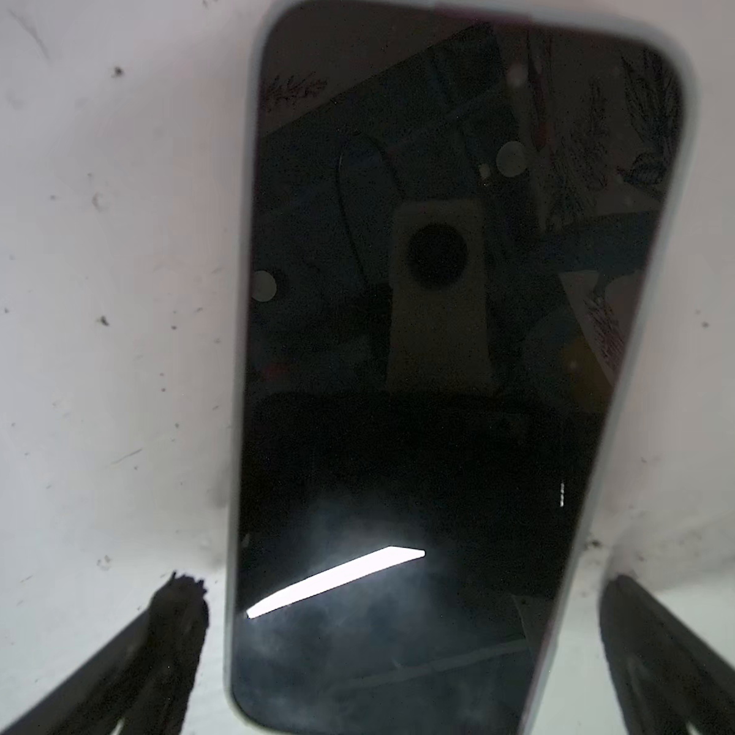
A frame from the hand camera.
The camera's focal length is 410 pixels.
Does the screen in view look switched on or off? Off
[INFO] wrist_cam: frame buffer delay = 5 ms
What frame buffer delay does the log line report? The log line reports a frame buffer delay of 5 ms.
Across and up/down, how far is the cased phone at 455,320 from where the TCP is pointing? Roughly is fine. Move the gripper 0.01m to the right and 0.06m up.
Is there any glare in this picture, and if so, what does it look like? Yes, a bright white slanted streak
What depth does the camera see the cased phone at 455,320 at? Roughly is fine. Looks like 0.08m.
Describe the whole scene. A phone with a dark, glossy screen and a light-coloured rim lies on a white surface marked with small dark specks. The screen reflects the surroundings, including a pale upright shape with a dark circle. Two dark gripper fingers reach in from the bottom corners, one on each side of the phone.
